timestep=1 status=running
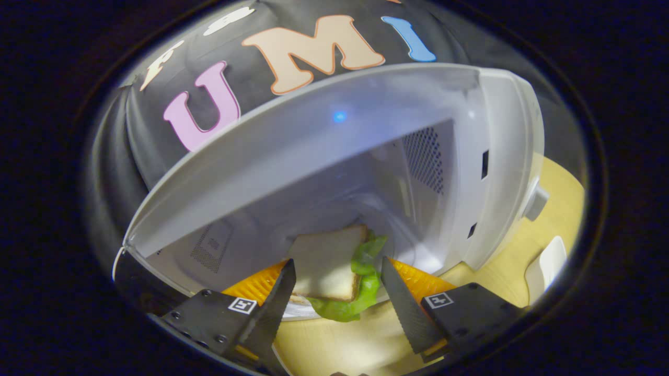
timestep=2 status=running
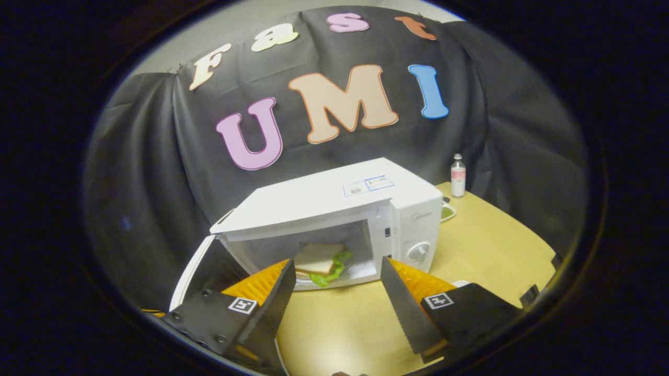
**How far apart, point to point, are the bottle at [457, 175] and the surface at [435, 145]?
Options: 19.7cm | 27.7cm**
19.7cm

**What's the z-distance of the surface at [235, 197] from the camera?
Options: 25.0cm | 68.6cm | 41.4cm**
68.6cm

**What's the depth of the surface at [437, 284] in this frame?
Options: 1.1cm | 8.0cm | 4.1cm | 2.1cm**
8.0cm

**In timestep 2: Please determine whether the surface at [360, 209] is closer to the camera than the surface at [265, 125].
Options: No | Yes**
Yes

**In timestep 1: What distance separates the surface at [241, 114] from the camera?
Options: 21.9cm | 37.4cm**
37.4cm

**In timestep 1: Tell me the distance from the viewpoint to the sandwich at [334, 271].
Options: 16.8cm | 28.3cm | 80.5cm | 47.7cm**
16.8cm

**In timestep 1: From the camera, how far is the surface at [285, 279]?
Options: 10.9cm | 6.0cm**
10.9cm

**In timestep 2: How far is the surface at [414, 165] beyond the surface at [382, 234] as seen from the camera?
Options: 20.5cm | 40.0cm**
40.0cm

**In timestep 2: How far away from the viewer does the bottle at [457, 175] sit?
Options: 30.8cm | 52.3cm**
52.3cm

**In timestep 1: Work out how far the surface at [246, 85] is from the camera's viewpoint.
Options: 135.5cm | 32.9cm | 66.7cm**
32.9cm

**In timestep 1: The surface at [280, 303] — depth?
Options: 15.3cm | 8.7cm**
8.7cm

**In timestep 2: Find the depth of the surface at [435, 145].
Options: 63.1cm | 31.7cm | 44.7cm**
63.1cm

